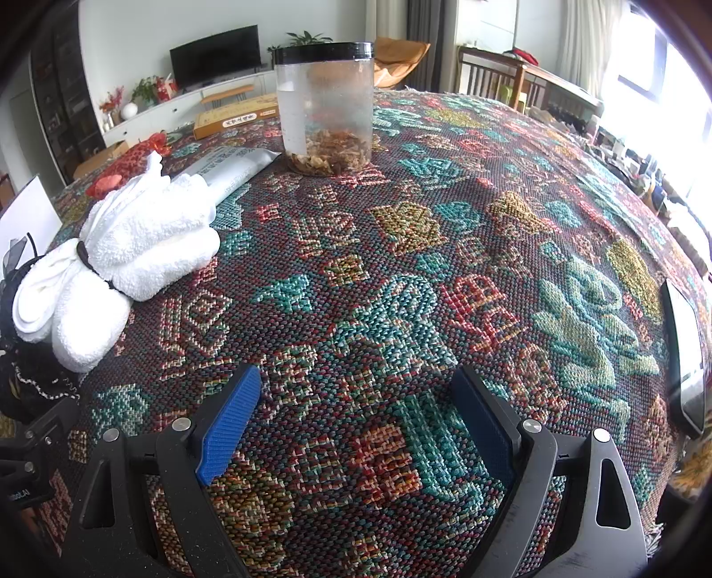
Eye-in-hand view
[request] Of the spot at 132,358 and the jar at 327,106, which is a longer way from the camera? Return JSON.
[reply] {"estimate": "jar at 327,106"}
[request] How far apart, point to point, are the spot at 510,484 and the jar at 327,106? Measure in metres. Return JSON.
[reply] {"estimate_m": 0.240}
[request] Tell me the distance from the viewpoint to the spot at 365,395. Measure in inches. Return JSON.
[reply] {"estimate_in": 4.4}
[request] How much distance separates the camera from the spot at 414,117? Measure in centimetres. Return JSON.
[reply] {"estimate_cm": 34.5}
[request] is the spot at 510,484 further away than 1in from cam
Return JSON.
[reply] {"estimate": true}
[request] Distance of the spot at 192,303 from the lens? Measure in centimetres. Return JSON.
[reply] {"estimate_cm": 14.1}
